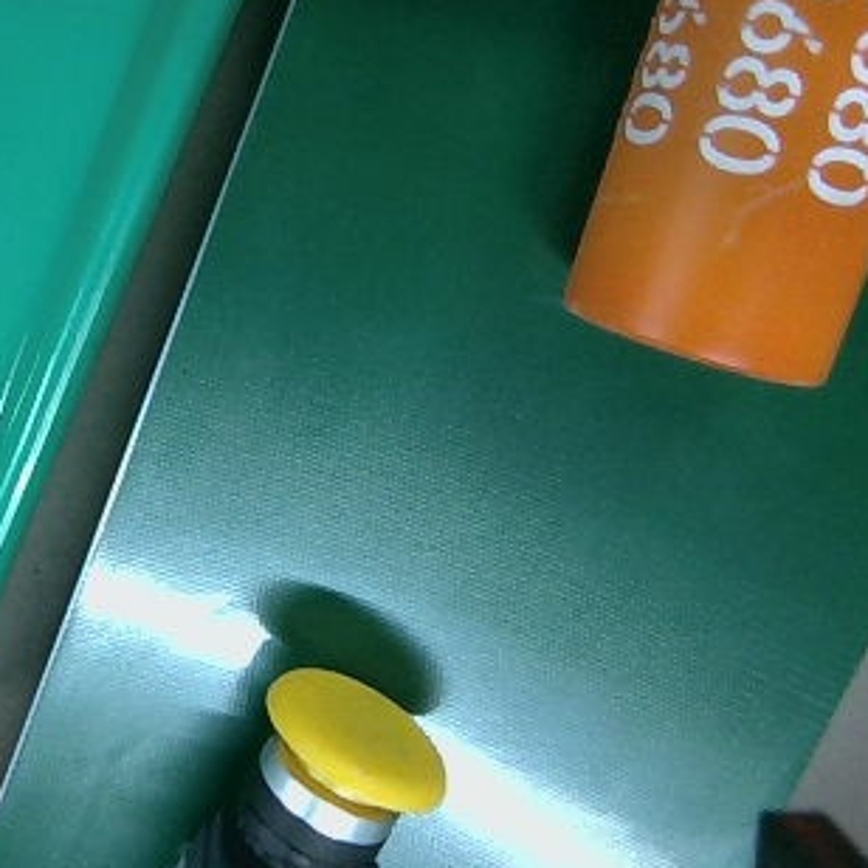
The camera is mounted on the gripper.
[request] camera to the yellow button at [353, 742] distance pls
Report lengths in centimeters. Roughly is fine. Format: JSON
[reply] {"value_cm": 25}
